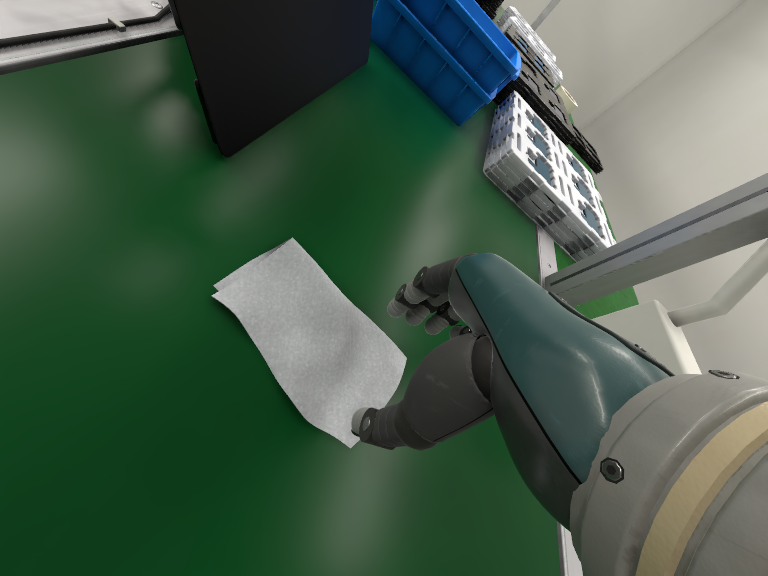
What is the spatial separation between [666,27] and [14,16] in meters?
4.406

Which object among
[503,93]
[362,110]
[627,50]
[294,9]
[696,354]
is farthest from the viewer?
[627,50]

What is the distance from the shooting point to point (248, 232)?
21.9 centimetres

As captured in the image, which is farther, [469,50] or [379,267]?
[469,50]

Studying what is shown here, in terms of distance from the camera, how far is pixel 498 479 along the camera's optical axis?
0.249 meters

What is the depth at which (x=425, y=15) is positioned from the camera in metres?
0.461

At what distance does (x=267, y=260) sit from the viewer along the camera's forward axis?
0.211 meters

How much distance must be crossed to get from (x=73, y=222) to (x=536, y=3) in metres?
4.141

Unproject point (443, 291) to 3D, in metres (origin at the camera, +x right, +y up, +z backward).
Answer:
(0.035, -0.002, -0.164)

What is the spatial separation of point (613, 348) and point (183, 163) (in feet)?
0.906

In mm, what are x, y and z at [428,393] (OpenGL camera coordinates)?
(16, -38, -101)

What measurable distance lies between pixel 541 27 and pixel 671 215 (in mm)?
2415

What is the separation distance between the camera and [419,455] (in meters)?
0.217

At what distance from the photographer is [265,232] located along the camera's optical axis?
227 millimetres

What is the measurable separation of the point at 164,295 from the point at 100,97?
159mm

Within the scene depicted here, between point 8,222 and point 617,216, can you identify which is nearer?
point 8,222

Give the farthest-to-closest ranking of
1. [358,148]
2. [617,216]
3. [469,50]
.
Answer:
[617,216], [469,50], [358,148]

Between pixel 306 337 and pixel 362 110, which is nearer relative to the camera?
pixel 306 337

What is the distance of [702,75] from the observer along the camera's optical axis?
2326mm

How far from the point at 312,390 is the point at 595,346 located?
16.7 cm

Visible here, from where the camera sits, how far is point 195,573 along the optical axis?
0.131 metres

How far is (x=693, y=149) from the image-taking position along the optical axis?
2005mm

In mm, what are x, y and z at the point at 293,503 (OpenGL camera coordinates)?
(-52, -124, -162)
